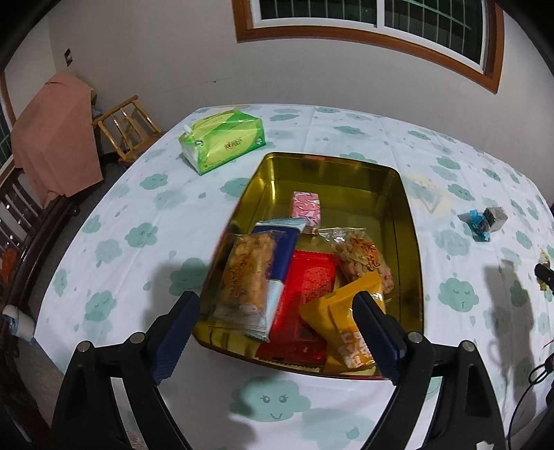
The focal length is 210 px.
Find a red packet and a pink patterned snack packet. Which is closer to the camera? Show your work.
Red packet: at (293, 342), depth ≈ 15.9 cm
Pink patterned snack packet: at (306, 208), depth ≈ 23.3 cm
Comparison: 15.9 < 23.3
Closer: red packet
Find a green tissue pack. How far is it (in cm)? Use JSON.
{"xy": [228, 135], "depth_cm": 31.8}
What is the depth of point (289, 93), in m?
1.01
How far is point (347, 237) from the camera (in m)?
0.21
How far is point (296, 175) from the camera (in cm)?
28.2
